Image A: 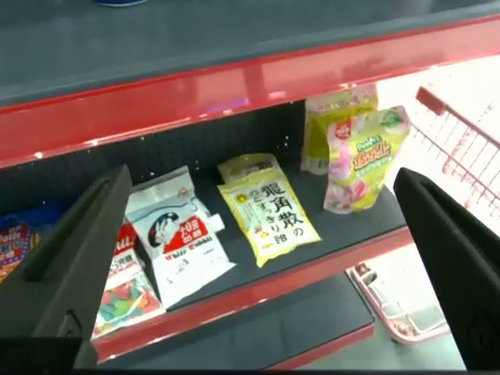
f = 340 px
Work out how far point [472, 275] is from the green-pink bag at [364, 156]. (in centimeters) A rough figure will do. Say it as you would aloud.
fifty-four centimetres
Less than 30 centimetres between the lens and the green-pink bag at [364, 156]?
no
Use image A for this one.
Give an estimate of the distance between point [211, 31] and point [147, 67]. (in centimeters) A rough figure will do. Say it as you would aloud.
seven centimetres
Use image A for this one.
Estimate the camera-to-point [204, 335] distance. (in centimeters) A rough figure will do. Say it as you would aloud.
eighty-eight centimetres
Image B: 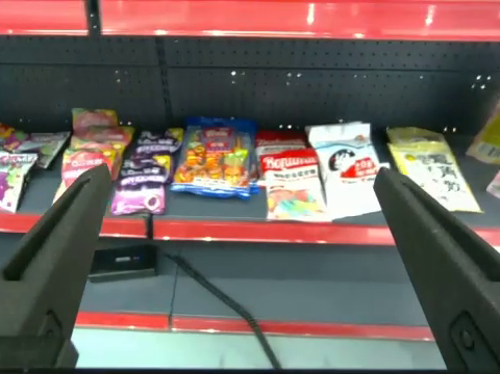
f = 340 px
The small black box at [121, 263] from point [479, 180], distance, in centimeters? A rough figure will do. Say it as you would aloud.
ninety-one centimetres
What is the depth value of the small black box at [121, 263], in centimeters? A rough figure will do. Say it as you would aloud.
ninety-five centimetres
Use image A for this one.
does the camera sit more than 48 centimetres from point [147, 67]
no
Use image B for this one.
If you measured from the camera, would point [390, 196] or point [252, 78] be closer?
point [390, 196]
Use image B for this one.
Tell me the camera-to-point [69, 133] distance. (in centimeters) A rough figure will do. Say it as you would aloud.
eighty-one centimetres
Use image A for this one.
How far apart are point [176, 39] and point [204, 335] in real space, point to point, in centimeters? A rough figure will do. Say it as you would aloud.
seventy-nine centimetres
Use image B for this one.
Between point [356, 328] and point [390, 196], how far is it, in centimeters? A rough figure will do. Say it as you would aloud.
ninety-four centimetres
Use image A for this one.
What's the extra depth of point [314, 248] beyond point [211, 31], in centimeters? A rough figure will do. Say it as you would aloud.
thirty-four centimetres
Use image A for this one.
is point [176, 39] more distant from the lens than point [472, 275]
yes
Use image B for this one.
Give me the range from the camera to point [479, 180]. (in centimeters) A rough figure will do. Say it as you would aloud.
seventy-nine centimetres
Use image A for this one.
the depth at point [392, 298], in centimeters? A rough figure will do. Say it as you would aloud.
one hundred centimetres
